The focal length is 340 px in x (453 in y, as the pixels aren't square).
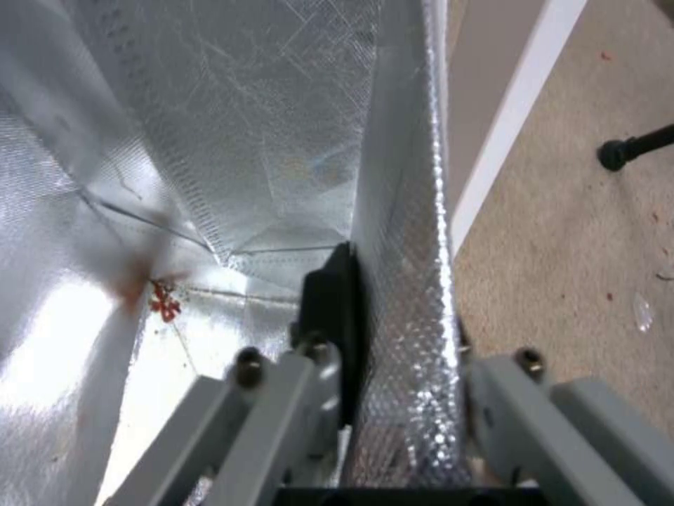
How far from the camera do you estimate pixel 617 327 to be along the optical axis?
33.6 centimetres

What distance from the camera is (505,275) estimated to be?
35.0 centimetres

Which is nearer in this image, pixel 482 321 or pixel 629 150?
pixel 482 321

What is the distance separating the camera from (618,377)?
31.9cm

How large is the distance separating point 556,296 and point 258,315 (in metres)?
0.30

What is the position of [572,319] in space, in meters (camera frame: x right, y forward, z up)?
(0.235, 0.338, -0.050)

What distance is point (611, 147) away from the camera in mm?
408

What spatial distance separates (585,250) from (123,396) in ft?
1.53

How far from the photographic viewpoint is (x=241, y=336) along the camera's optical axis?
32.4cm

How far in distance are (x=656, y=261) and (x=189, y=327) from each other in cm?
48.9

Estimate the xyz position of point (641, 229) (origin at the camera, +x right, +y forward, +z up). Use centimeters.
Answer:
(34.1, 37.7, 1.9)

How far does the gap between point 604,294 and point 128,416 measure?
462mm

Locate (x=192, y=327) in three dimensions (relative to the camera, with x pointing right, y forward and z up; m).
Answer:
(-0.138, 0.321, -0.054)

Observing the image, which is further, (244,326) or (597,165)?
(597,165)

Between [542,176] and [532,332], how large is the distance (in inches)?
5.91

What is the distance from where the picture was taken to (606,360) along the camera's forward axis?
324 millimetres

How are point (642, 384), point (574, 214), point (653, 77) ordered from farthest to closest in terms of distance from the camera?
point (653, 77) > point (574, 214) > point (642, 384)

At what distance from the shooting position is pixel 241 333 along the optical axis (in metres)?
0.33

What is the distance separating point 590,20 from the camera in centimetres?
50.4

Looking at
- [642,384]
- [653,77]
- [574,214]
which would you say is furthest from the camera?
[653,77]

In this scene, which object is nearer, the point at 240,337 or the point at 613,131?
the point at 240,337

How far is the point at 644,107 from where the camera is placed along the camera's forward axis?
44.5cm

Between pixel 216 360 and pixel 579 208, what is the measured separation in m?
0.41
